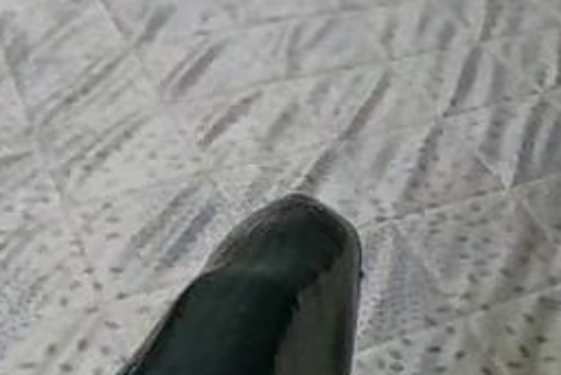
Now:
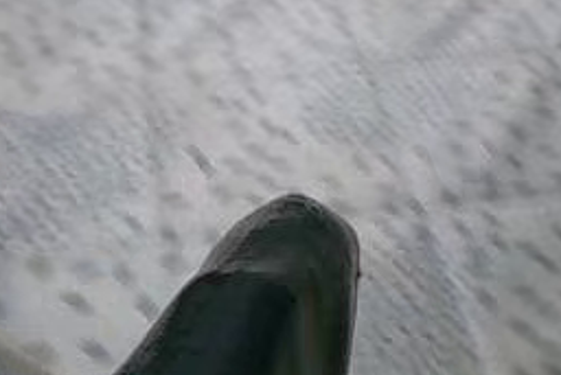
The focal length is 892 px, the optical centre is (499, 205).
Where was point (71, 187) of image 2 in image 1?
out of view
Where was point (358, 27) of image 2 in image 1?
out of view
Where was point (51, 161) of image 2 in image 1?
out of view
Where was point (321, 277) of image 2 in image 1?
on the gripper
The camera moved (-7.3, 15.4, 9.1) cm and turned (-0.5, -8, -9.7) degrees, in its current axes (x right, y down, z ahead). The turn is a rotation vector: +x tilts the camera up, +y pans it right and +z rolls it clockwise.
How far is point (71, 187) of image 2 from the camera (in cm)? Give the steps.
Match in image 1: out of view, so can't triangulate
Depth ≈ 34.9 cm
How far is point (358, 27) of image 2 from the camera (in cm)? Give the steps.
Match in image 1: out of view, so can't triangulate
Depth ≈ 45.1 cm
